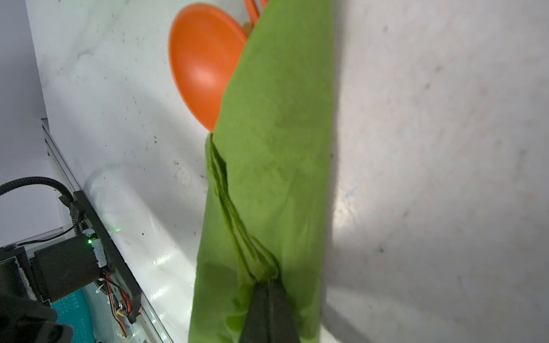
Prompt: Seen from the camera, which is farther off, pixel (379,149) or pixel (70,246)?
Response: Pixel (70,246) is deeper.

Prompt: Depth estimate for the orange spoon bowl at (202,70), please.
Response: That's 81 millimeters.

Prompt: Depth estimate for pixel (131,233), please.
Response: 219 millimeters, roughly.

Prompt: For pixel (369,254) and pixel (125,231), which is farther from the camera?
Response: Looks like pixel (125,231).

